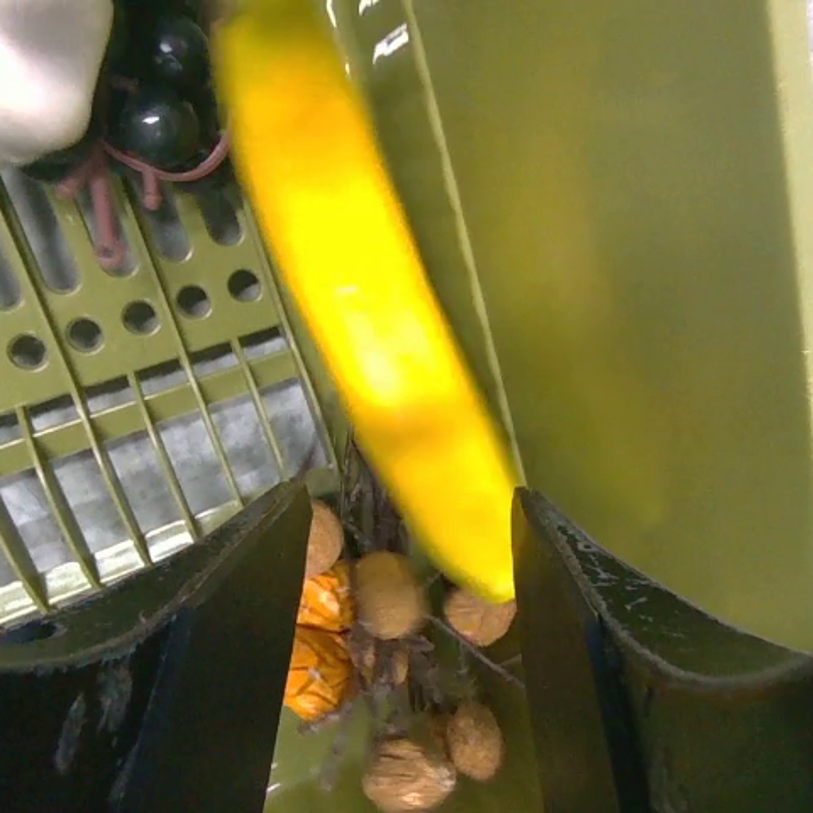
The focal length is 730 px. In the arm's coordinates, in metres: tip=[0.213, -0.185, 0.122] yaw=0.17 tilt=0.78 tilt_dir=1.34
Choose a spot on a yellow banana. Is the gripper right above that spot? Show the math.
Yellow banana: at (307, 156)
Where the gripper would land: (314, 414)
Offset right in the picture: about -0.010 m
Offset up in the picture: about 0.072 m
Picture right, in the arm's axes = (cos(yaw), sin(yaw)) = (cos(0.17), sin(0.17)) = (0.986, 0.169)
Picture up, in the arm's axes = (-sin(yaw), cos(yaw)) = (-0.169, 0.986)
Move = offset right * picture right + offset up * picture up = -0.010 * (0.986, 0.169) + 0.072 * (-0.169, 0.986) = (-0.022, 0.069) m
New position = tip + move = (0.213, -0.185) + (-0.022, 0.069) = (0.191, -0.116) m
Distance to move = sqrt((-0.022)^2 + 0.069^2) = 0.072 m
Lined up (within 0.02 m)? 0.072 >= 0.02, so no
